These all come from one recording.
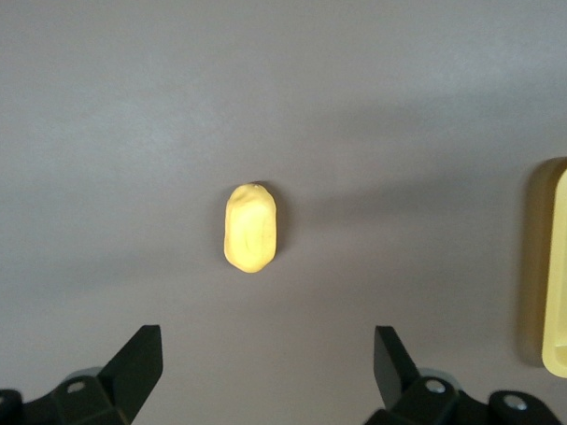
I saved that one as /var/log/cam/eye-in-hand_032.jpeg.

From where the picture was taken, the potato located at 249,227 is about 13.8 inches away.
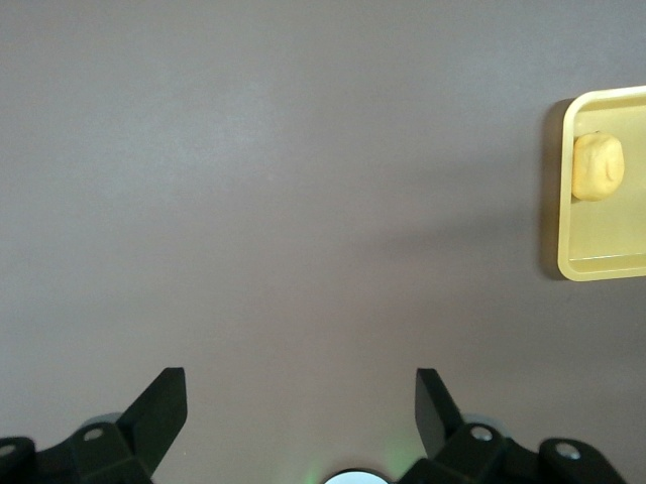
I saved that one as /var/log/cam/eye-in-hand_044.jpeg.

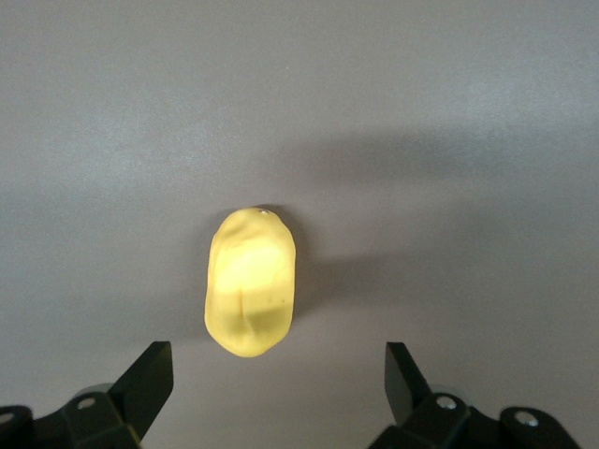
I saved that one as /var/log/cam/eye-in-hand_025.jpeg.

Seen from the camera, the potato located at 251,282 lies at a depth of 7.7 inches.
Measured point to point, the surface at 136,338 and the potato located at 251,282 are 4.2 inches apart.
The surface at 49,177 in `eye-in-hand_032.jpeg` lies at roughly 15.0 inches from the camera.
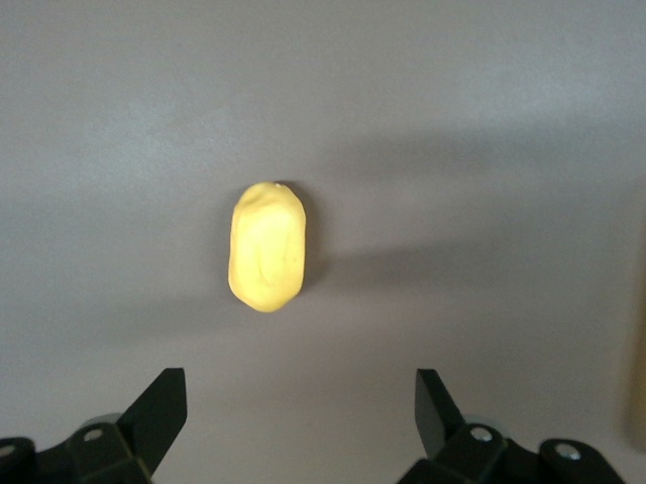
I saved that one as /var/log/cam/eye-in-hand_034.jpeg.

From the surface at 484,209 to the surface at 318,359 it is 6.8 inches.
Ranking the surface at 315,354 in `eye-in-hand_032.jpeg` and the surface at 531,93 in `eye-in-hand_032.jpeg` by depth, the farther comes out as the surface at 315,354 in `eye-in-hand_032.jpeg`.
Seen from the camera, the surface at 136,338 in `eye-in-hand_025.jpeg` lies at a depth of 9.6 inches.
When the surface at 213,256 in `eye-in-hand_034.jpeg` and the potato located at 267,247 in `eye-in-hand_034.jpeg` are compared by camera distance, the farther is the surface at 213,256 in `eye-in-hand_034.jpeg`.
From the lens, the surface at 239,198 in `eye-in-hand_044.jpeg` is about 22.2 inches away.
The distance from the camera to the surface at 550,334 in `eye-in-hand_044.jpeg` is 23.5 inches.
